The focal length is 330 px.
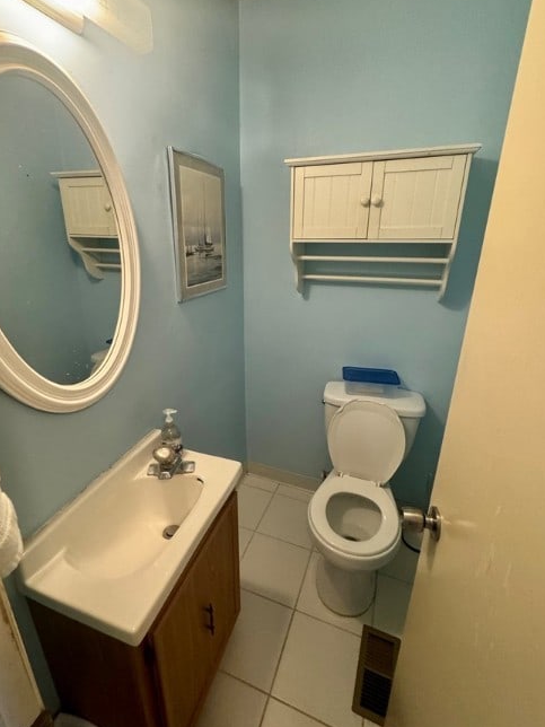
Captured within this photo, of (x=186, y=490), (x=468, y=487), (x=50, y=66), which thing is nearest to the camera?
(x=468, y=487)

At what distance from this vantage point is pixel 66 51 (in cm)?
73

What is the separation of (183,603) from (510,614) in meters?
0.75

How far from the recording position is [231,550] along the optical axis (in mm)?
1152

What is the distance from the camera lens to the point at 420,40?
4.30 feet

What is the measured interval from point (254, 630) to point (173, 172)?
1809 mm

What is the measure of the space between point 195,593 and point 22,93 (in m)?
1.29

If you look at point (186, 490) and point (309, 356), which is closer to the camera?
point (186, 490)

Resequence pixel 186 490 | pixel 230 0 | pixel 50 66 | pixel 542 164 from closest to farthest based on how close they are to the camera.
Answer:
pixel 542 164
pixel 50 66
pixel 186 490
pixel 230 0

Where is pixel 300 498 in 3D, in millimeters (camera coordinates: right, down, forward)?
(162, 830, 2079)

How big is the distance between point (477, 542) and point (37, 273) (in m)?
1.03

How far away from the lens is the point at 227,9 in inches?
53.6

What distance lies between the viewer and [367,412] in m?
1.60

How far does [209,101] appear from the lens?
4.31 ft

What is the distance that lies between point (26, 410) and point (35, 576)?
0.39 meters

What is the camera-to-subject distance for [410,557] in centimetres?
174

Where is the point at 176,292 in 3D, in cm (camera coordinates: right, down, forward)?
(-38, -28, 125)

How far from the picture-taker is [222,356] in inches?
67.5

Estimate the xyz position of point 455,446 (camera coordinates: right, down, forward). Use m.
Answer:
(0.36, 0.16, 0.68)

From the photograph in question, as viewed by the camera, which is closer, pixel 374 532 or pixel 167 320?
pixel 167 320

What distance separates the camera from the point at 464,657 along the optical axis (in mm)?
512

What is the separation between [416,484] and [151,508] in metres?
1.42
